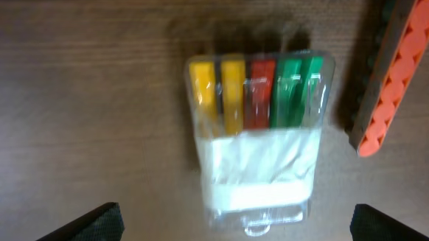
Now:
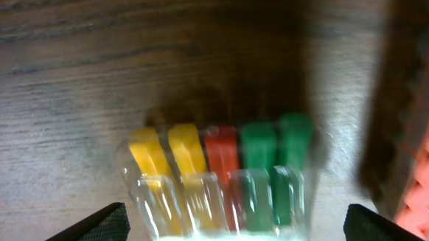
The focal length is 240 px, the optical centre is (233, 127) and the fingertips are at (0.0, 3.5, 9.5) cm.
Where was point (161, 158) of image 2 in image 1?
[214, 76]
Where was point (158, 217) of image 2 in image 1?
[214, 122]
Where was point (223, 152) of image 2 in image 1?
[268, 68]
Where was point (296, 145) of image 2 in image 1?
[315, 64]
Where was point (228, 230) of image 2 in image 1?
[268, 127]
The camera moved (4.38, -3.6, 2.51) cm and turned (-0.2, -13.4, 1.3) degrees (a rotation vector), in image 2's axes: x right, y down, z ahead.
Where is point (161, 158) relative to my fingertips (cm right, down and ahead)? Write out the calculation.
Same point in image 1: (214, 76)
Lens distortion: small
Without the rotation = (214, 76) rotated by (0.2, 13.4, -1.3) degrees = (269, 74)
Parallax in x = 269 - 161 = 108 px
Pixels from centre = 269 - 233 = 36 px
Depth = (focal length · move right - pixels from centre · move ahead) / parallax = (240 · 4.38 - 36 · 2.51) / 108 = (1051.2 - 90.36) / 108 = 960.84 / 108 = 8.9 cm
Right of the camera = (x - centre x) · depth / focal length = (161 - 233) · 8.9 / 240 = -2.7 cm
Down from the camera = (y - centre y) · depth / focal length = (158 - 127) · 8.9 / 240 = 1.1 cm
Offset = (right, down, depth) - fingertips = (-2.7, 1.1, 8.9) - (0.0, 3.5, 9.5) = (-2.7, -2.4, -0.6) cm
Between the fingers? no
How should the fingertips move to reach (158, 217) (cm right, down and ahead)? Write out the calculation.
Same point in image 1: (214, 122)
Lens distortion: small
Without the rotation = (214, 122) rotated by (0.2, 13.4, -1.3) degrees = (270, 121)
Parallax in x = 270 - 158 = 112 px
Pixels from centre = 270 - 233 = 37 px
Depth = (focal length · move right - pixels from centre · move ahead) / parallax = (240 · 4.38 - 37 · 2.51) / 112 = (1051.2 - 92.87) / 112 = 958.33 / 112 = 8.6 cm
Right of the camera = (x - centre x) · depth / focal length = (158 - 233) · 8.6 / 240 = -2.7 cm
Down from the camera = (y - centre y) · depth / focal length = (217 - 127) · 8.6 / 240 = 3.2 cm
Offset = (right, down, depth) - fingertips = (-2.7, 3.2, 8.6) - (0.0, 3.5, 9.5) = (-2.7, -0.3, -0.9) cm
Between the fingers? maybe
